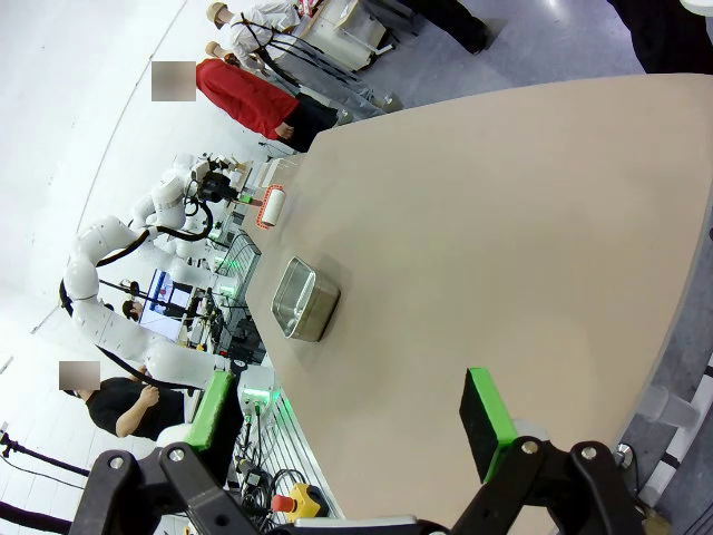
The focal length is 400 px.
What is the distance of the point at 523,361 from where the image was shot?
0.339m

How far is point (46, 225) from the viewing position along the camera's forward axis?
12.108 feet

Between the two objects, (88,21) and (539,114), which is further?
(88,21)

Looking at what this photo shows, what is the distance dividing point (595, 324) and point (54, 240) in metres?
5.124

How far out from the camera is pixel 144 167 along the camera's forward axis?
13.137ft

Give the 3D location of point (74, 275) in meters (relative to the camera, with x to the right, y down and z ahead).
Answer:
(-0.746, 0.004, 0.882)

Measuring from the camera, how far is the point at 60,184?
12.015 feet

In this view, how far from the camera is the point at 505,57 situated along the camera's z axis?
2015 millimetres

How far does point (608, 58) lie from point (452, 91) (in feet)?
3.904

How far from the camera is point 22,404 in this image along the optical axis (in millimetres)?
2660

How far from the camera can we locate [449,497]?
0.344 meters

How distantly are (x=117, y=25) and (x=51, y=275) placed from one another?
10.019 feet

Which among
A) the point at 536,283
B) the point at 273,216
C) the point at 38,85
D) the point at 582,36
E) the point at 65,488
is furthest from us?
the point at 38,85

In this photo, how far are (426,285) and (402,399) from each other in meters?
0.143

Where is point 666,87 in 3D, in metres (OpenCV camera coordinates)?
(0.293, -0.177, 0.272)

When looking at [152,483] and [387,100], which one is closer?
[152,483]

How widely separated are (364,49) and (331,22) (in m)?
0.485

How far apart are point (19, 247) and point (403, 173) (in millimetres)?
5058

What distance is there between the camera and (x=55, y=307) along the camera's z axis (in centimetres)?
391.2

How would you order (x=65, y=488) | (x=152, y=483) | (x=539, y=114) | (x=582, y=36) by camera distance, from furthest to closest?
(x=65, y=488) > (x=582, y=36) > (x=539, y=114) > (x=152, y=483)

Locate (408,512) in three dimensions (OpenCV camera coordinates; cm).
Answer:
(5.4, 25.3, 37.8)

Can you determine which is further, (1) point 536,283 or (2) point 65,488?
(2) point 65,488

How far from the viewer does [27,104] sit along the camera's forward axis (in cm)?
326.4
